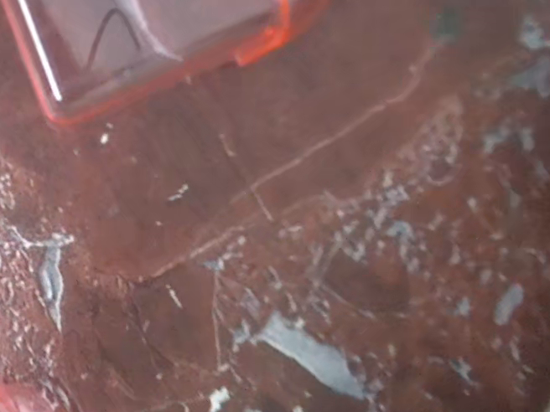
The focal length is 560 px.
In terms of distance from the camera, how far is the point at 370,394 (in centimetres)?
16.6

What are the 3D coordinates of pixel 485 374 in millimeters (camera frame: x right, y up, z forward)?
(51, -43, 176)

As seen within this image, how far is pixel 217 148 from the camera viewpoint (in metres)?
0.146

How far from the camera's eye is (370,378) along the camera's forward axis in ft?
0.544

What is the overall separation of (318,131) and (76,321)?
73 millimetres

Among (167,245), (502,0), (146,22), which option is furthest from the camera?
(502,0)

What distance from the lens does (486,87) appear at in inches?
6.56

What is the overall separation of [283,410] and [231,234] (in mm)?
48

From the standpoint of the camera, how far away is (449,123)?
16.5 cm

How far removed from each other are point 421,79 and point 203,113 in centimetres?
5.1

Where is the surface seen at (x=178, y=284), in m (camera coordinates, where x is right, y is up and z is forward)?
(-0.024, -0.018, 0.146)

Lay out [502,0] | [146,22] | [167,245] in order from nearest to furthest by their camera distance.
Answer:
1. [146,22]
2. [167,245]
3. [502,0]

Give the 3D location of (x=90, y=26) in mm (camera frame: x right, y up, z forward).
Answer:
(-35, 33, 108)

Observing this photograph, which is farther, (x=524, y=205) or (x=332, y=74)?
(x=524, y=205)

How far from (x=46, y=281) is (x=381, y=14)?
9.8cm

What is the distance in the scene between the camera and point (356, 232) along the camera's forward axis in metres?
0.160

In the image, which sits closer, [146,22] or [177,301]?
[146,22]

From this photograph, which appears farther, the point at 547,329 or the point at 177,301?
the point at 547,329

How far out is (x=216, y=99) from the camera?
0.145 m

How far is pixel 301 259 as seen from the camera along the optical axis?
156mm

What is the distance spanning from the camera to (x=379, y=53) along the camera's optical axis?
0.515 ft

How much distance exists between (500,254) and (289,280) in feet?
0.173
